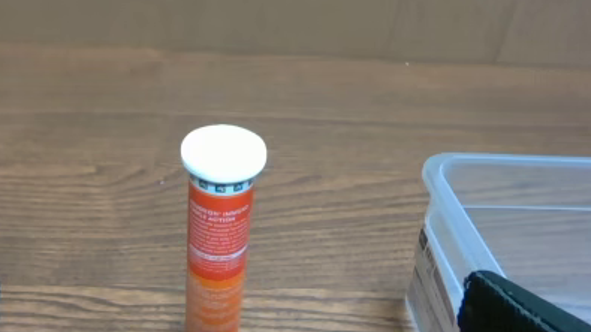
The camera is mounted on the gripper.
### Which direction, left or right, aligns the end effector with the container located at [582, 226]?
Right.

### depth of the container located at [582, 226]
279 mm.

